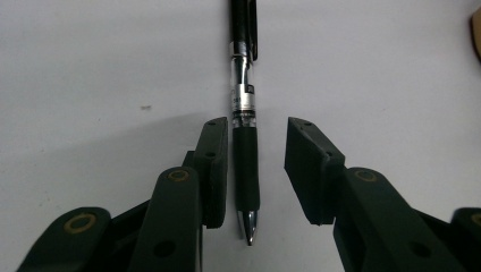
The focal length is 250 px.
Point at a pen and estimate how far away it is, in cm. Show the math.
Position in the image: (243, 14)
Edges: (233, 123), (256, 122)
Size in the image = sqrt((256 - 233)^2 + (123 - 122)^2) = 23 px
Real size ≈ 1.1 cm
Distance from the camera = focal length * real size / size in the image = 250 * 1.1 / 23 = 12.0 cm
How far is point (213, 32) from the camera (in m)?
0.13
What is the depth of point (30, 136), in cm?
10.2
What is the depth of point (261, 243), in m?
0.12
